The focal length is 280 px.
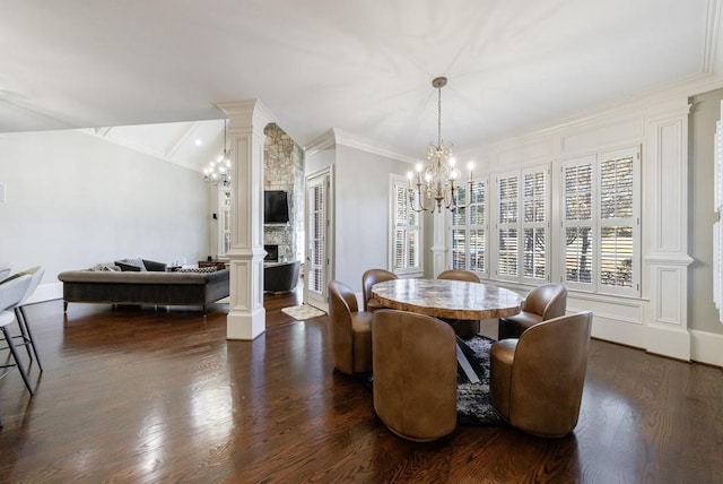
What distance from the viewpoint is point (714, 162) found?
264 centimetres

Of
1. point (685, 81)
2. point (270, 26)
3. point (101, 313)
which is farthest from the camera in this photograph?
point (101, 313)

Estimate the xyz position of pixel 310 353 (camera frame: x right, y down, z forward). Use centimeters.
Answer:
(-54, 118, 293)

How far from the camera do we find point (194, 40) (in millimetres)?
2197

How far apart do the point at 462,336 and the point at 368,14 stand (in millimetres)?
3241

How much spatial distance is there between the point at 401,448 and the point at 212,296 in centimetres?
402

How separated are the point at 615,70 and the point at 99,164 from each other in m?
8.88

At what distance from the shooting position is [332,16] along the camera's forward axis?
195cm

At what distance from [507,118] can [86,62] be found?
179 inches

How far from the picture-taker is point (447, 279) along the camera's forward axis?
3.41 meters

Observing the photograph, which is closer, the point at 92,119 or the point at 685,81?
the point at 685,81

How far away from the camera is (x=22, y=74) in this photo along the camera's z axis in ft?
8.84

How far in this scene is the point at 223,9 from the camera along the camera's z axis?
1896 mm

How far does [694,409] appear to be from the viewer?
6.46 ft

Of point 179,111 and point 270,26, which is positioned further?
point 179,111

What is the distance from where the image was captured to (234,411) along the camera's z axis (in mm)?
1939

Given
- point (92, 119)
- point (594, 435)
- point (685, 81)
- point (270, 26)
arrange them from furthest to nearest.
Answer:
point (92, 119)
point (685, 81)
point (270, 26)
point (594, 435)

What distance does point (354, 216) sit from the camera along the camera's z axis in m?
4.37

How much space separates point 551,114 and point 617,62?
1057 mm

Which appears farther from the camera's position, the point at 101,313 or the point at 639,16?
the point at 101,313

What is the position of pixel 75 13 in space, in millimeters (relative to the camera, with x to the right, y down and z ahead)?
(-2004, -1601, 1938)

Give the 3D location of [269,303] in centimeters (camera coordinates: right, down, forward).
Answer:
(-176, 117, 528)

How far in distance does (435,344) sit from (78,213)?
299 inches
